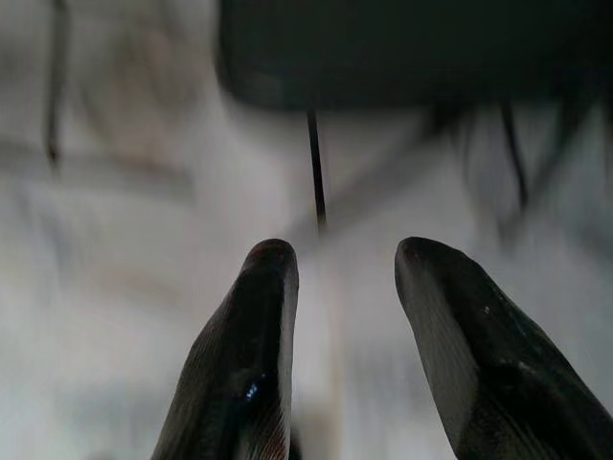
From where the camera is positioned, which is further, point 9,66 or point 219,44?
point 9,66

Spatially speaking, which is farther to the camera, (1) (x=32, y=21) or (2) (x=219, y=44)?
(1) (x=32, y=21)

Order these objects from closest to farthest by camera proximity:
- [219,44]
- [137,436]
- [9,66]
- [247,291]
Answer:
[247,291] → [219,44] → [137,436] → [9,66]

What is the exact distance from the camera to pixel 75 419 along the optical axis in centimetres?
64.0

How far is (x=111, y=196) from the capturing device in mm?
795

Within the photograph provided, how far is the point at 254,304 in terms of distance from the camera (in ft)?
0.221

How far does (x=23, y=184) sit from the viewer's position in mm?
815

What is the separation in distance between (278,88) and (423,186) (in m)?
0.542

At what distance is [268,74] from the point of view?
33.0 cm

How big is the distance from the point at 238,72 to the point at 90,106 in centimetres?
69.3

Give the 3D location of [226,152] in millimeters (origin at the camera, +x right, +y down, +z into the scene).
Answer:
(-174, -158, 813)

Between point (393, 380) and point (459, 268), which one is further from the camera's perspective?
point (393, 380)

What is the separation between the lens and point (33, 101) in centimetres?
87.3

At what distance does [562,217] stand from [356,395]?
53.8 centimetres

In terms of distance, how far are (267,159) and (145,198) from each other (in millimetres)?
265

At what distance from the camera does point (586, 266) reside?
73.9 centimetres

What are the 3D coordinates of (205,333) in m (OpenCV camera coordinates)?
(-0.018, 0.018, 0.067)

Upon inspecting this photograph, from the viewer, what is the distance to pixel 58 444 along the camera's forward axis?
630mm

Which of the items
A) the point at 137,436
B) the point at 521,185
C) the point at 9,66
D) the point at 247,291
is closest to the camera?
the point at 247,291

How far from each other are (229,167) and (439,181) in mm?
437

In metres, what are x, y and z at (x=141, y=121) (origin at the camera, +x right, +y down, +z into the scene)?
(-0.369, -0.235, 0.842)

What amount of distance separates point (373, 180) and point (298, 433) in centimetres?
49.0

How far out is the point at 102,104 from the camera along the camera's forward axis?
0.858m
